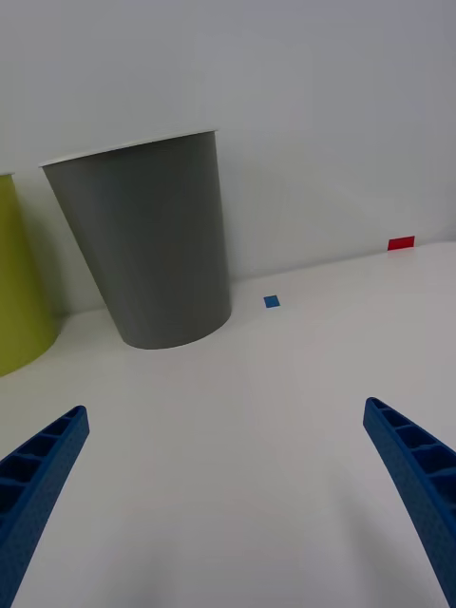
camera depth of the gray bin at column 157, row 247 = 393mm.
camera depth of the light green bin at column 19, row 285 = 461mm.
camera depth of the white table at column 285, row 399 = 329mm.
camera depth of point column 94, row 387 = 401mm.
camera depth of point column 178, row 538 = 228mm.
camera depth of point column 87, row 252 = 415mm.
